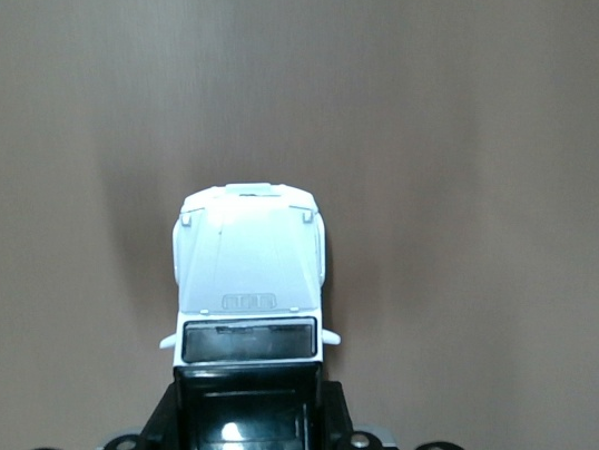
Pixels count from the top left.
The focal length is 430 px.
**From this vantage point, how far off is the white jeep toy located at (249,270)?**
Approximately 14.2 cm.

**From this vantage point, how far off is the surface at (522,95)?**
Approximately 17.1 cm.

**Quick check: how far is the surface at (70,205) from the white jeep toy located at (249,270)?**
Approximately 8.0 cm.

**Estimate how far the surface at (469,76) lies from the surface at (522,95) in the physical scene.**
Approximately 2.2 cm.

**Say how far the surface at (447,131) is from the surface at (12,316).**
Approximately 18.8 cm.

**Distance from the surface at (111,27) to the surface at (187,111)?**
Approximately 4.1 cm.

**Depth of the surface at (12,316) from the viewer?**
Approximately 16.7 cm.

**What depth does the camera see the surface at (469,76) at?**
Approximately 16.9 cm.

